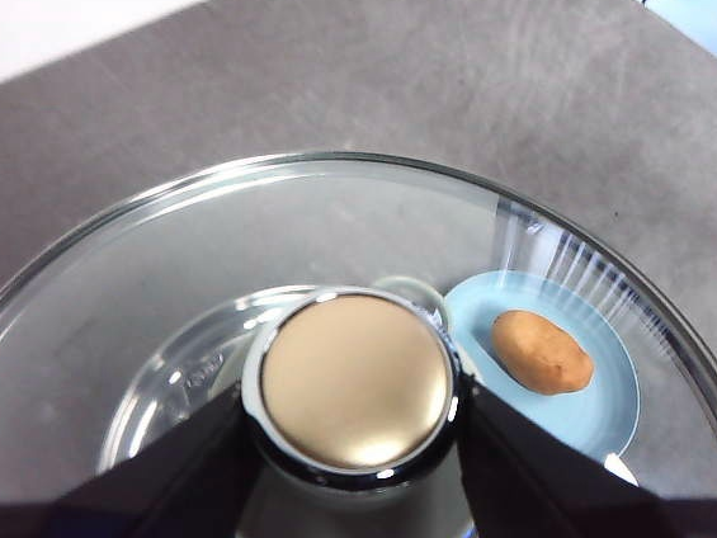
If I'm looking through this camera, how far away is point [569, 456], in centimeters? 9.2
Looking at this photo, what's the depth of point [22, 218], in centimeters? 53.7
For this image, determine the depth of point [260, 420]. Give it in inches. 3.9
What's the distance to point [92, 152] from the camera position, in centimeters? 58.6
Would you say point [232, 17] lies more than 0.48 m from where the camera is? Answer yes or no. yes
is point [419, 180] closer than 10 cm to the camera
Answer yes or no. no
